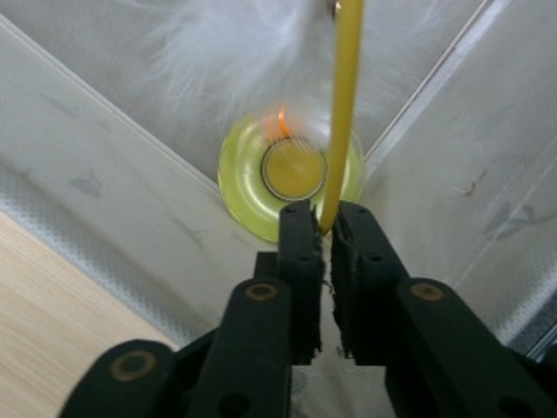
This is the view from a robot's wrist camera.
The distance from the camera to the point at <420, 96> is 259mm.
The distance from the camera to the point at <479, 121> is 167mm.
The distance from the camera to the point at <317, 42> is 258mm.
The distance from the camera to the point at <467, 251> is 116mm.
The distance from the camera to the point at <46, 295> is 294mm.
